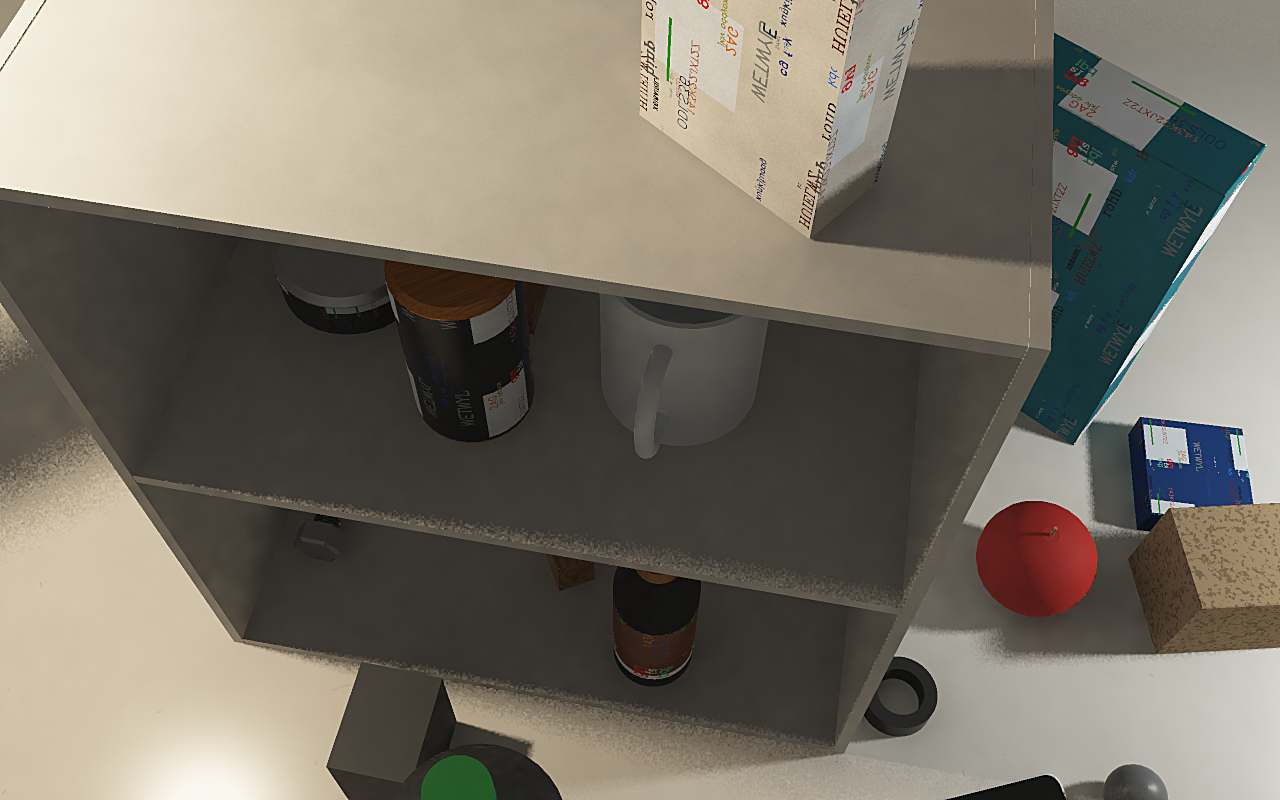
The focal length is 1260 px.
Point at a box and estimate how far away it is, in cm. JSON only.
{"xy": [1185, 467], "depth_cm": 93.6}
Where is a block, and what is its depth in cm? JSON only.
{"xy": [389, 730], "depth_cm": 76.5}
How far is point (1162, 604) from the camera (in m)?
0.87
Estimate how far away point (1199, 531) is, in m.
0.85
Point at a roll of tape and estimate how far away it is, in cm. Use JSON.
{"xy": [922, 690], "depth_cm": 85.5}
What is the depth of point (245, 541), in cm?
85.2
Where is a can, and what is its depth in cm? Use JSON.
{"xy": [463, 348], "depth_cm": 61.0}
